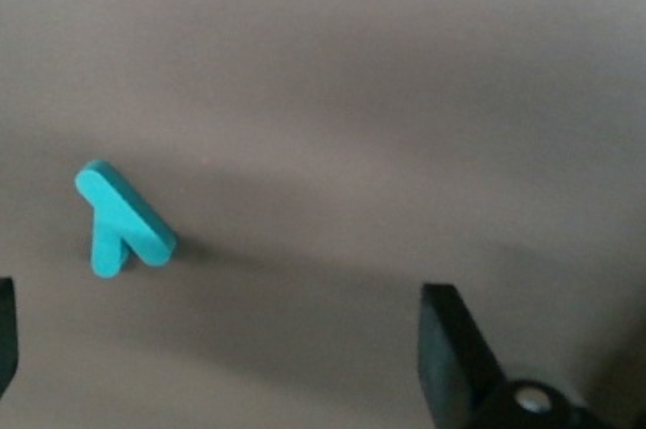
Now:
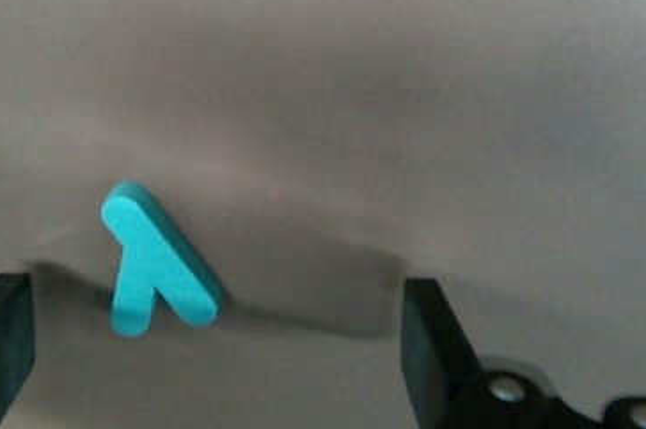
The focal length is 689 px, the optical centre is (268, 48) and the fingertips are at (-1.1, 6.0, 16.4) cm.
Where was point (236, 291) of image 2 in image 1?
[187, 237]
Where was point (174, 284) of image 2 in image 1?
[136, 234]
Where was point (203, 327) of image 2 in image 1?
[161, 264]
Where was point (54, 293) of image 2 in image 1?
[45, 242]
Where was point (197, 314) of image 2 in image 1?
[155, 256]
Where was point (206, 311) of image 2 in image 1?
[162, 253]
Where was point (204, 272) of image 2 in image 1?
[158, 224]
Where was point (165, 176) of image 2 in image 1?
[125, 153]
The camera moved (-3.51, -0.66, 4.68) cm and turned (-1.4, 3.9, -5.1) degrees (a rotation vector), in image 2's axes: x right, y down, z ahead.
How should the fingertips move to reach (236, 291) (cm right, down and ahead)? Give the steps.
Same point in image 1: (187, 237)
Lens distortion: small
Without the rotation = (187, 237) rotated by (1.4, -3.9, 5.1) degrees = (124, 211)
Disparity in x = 124 - 236 = -112 px
Pixels from centre = 124 - 268 = -144 px
Depth = (focal length × move right - pixels from centre × move ahead) / disparity = (689 × (-3.51) - (-144) × 4.68) / (-112) = (-2418.39 - (-673.92)) / (-112) = -1744.47 / (-112) = 15.6 cm
Right of the camera = (x - centre x) × depth / focal length = (236 - 268) × 15.6 / 689 = -0.7 cm
Down from the camera = (y - centre y) × depth / focal length = (291 - 48) × 15.6 / 689 = 5.5 cm
From the fingertips = (right, down, depth) - fingertips = (-0.7, 5.5, 15.6) - (-1.1, 6.0, 16.4) = (0.4, -0.5, -0.8) cm
Between the fingers? yes
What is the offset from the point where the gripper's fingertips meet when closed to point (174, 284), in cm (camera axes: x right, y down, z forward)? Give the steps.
Same point in image 1: (136, 234)
Lens distortion: small
Without the rotation = (136, 234) rotated by (1.4, -3.9, 5.1) degrees = (72, 204)
Disparity in x = 72 - 174 = -102 px
Pixels from centre = 72 - 268 = -196 px
Depth = (focal length × move right - pixels from centre × move ahead) / disparity = (689 × (-3.51) - (-196) × 4.68) / (-102) = (-2418.39 - (-917.28)) / (-102) = -1501.11 / (-102) = 14.7 cm
Right of the camera = (x - centre x) × depth / focal length = (174 - 268) × 14.7 / 689 = -2.0 cm
Down from the camera = (y - centre y) × depth / focal length = (284 - 48) × 14.7 / 689 = 5.0 cm
From the fingertips = (right, down, depth) - fingertips = (-2.0, 5.0, 14.7) - (-1.1, 6.0, 16.4) = (-0.9, -1.0, -1.7) cm
Between the fingers? maybe
